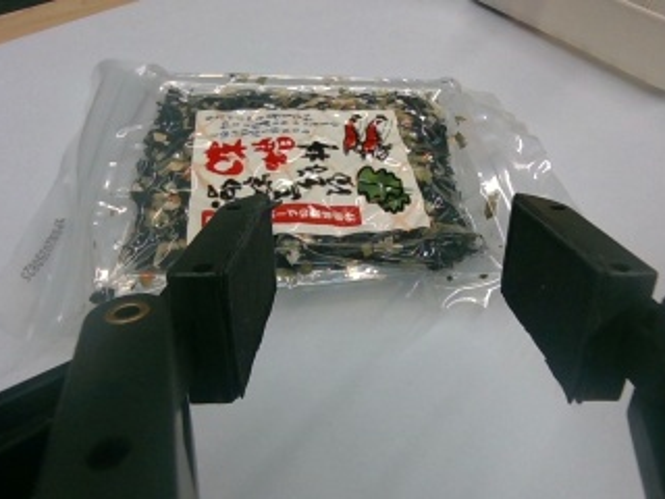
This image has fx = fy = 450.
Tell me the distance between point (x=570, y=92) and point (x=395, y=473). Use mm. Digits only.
309

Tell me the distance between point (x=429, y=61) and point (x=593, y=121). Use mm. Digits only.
130

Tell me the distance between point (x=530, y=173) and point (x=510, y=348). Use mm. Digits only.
107

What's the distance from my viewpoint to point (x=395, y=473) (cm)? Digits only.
17.4

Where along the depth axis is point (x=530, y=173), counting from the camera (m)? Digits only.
0.254

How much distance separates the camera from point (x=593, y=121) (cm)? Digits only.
31.5

